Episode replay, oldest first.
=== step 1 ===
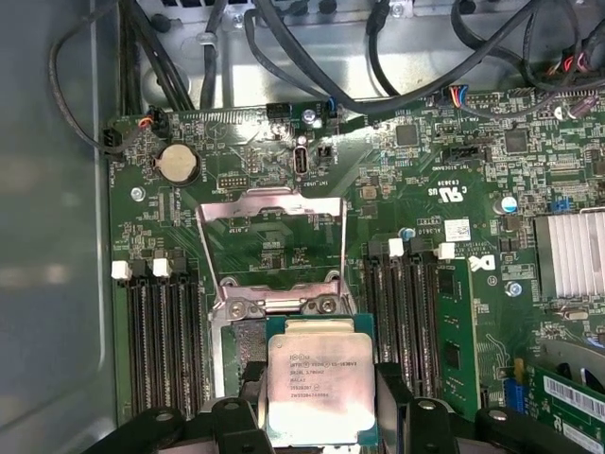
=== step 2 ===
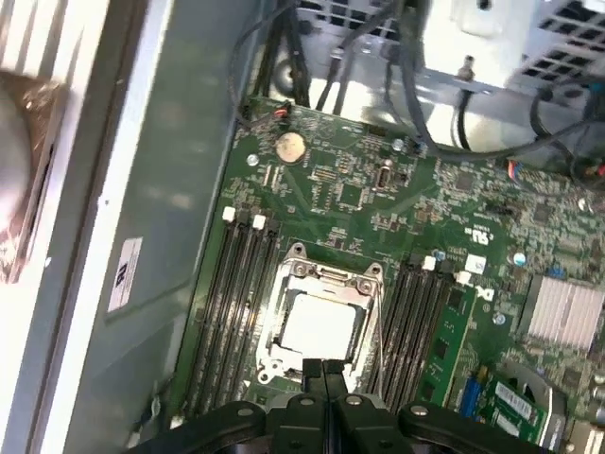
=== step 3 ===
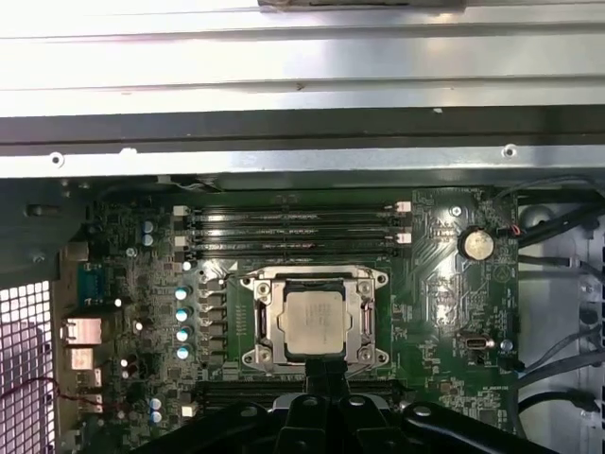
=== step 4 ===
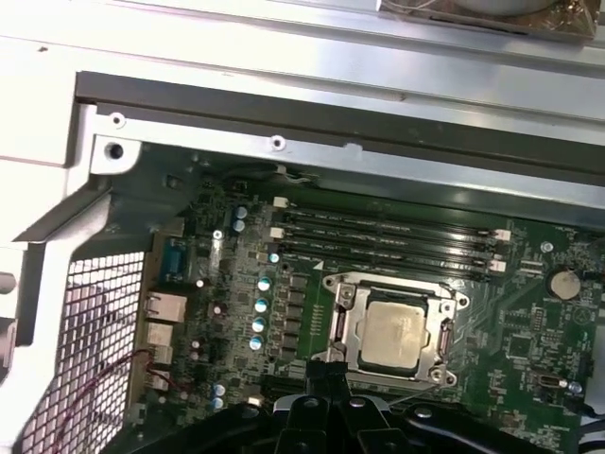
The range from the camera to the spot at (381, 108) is 29 cm.
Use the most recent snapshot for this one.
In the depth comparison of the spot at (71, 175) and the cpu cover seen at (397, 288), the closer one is the spot at (71, 175).
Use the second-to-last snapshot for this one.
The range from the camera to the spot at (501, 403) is 26 cm.
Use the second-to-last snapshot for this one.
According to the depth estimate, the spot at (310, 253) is 26 cm from the camera.
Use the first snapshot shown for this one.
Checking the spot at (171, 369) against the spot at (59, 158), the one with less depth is the spot at (59, 158).
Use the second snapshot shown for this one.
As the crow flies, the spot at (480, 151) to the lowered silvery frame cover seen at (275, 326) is 19 cm.
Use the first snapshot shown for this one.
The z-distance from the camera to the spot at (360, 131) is 20 cm.
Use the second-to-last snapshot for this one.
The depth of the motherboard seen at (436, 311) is 26 cm.
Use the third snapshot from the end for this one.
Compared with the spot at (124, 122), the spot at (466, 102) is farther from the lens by 15 cm.
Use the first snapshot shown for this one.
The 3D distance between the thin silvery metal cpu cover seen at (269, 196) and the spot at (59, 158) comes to 10 cm.
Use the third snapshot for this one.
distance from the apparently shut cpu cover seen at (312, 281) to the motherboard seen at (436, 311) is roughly 9 cm
